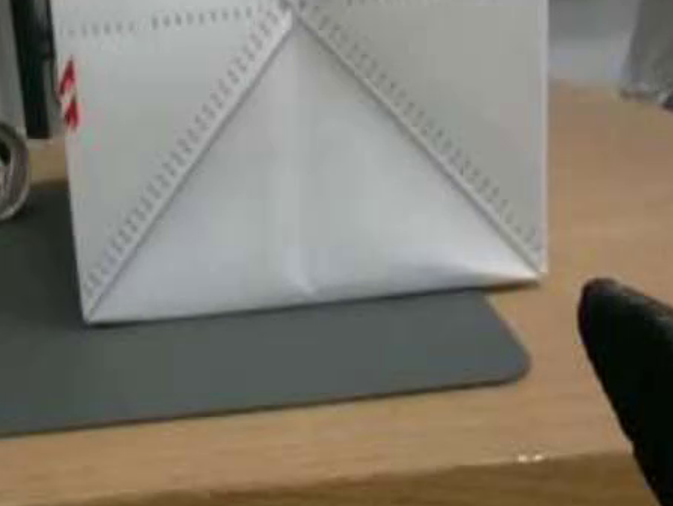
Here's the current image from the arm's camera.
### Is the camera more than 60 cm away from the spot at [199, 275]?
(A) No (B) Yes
A

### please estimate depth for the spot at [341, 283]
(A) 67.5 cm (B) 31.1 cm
B

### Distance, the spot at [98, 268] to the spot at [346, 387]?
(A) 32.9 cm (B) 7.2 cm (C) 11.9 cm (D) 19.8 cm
C

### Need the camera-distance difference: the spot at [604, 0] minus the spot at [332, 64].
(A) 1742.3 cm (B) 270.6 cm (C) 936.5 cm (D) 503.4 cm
B

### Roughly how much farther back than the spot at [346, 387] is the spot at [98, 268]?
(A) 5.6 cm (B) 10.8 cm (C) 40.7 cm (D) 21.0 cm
A

